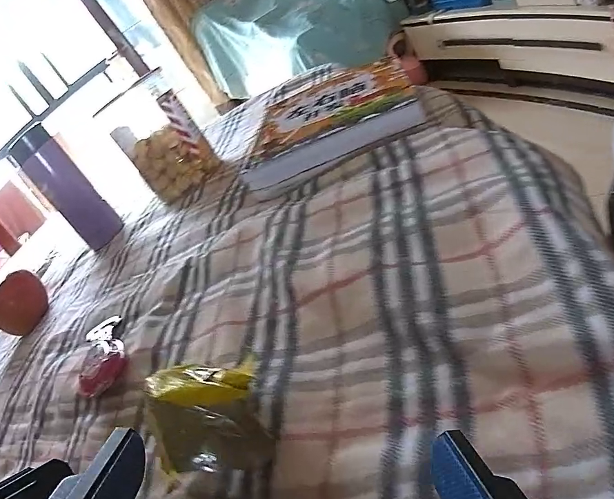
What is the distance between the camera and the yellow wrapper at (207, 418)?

13.8 cm

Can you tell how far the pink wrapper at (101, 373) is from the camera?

24.7 cm

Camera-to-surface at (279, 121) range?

42.5 cm

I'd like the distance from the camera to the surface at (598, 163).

91.8 cm

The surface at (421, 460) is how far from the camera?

12.7 cm

